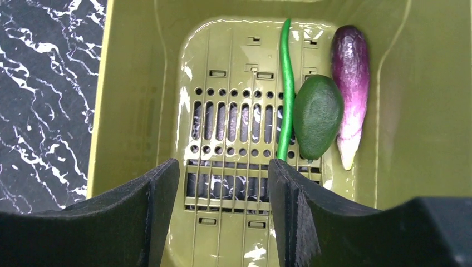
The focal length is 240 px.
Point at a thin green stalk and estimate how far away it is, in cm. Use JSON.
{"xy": [285, 64], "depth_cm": 30.5}
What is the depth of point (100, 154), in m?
0.177
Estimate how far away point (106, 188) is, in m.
0.188
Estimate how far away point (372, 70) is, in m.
0.281
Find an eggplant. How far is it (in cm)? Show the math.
Location: (349, 51)
Edges: (350, 25), (350, 169)
Span in the image = 169 - 25 = 144 px
True span ~ 16.8 cm
Depth = focal length * true span / span in the image = 240 * 16.8 / 144 = 28.0 cm
